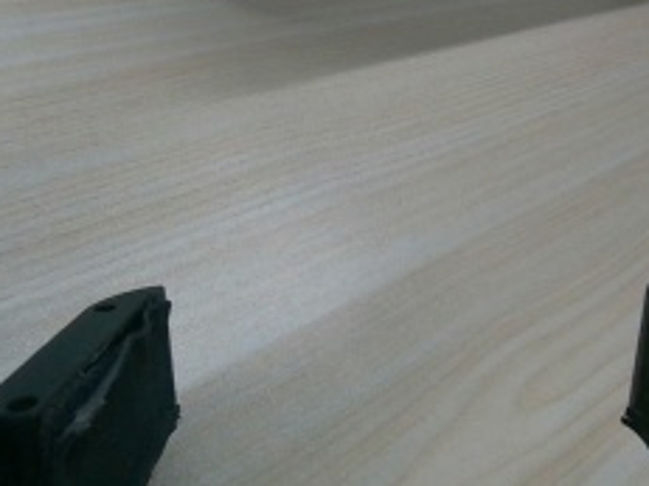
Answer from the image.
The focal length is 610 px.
Hey, which is nearer the camera, point x=599, y=7 or point x=523, y=411?
That's point x=523, y=411.
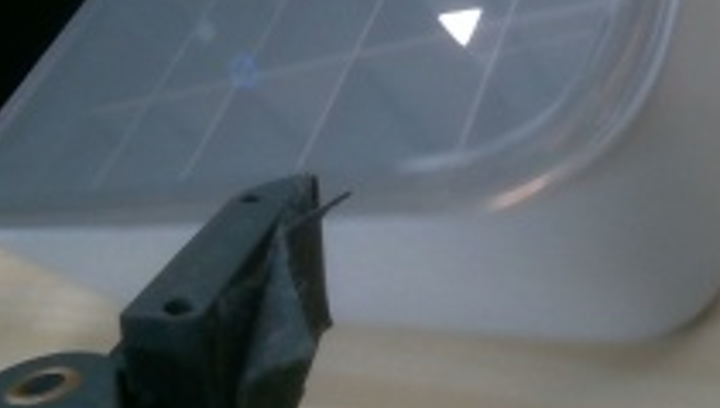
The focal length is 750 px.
Hey, which is nearer the camera, point x=368, y=344 or point x=389, y=300?
That's point x=389, y=300.
